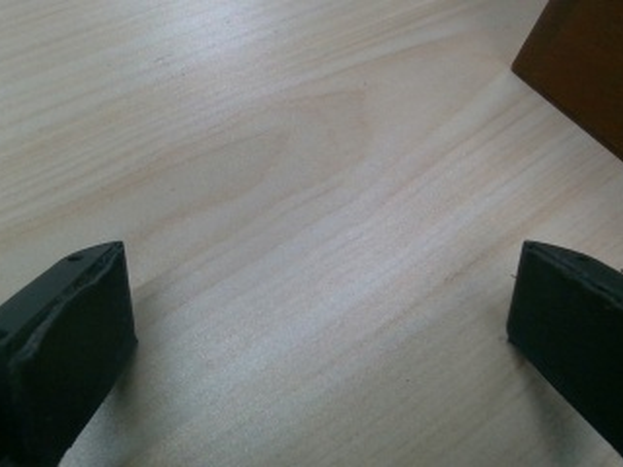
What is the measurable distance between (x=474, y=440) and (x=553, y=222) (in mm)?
63

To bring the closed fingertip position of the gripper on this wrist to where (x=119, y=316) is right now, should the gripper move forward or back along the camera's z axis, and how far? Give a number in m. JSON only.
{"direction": "back", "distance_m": 0.038}

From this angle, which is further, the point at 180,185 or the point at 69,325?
the point at 180,185

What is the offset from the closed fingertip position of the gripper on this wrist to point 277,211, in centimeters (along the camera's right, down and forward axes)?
(-1.0, -1.4, 0.2)

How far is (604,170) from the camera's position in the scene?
5.08 inches

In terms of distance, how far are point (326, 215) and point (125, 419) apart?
0.069 metres

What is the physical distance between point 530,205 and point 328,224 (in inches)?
2.24

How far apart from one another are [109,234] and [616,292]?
10.9 cm

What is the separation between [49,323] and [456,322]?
3.42 inches

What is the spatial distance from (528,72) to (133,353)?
0.473ft

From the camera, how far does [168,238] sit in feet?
0.360

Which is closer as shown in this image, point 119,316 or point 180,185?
point 119,316

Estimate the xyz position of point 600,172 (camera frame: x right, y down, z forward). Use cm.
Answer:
(8.4, -1.8, 12.9)

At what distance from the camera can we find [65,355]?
0.199 feet

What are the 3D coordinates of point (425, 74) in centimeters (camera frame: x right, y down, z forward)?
(3.8, -5.3, 14.4)

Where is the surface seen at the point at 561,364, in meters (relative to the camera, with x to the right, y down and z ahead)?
(0.045, 0.024, 0.080)

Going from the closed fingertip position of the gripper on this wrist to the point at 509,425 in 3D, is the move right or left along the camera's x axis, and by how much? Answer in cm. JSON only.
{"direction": "right", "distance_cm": 4.2}

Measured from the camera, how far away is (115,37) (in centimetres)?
14.4

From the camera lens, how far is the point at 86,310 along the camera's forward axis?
0.066m

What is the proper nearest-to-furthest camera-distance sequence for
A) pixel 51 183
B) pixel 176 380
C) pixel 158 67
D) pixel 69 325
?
pixel 69 325, pixel 176 380, pixel 51 183, pixel 158 67

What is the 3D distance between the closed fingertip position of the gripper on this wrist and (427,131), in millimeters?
55

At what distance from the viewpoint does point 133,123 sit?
0.127 metres

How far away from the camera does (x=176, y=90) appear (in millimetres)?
134

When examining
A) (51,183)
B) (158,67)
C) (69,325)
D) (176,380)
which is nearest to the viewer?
(69,325)

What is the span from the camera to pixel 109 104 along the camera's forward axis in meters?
0.130

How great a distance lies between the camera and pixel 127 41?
143 mm

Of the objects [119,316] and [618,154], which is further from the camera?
[618,154]
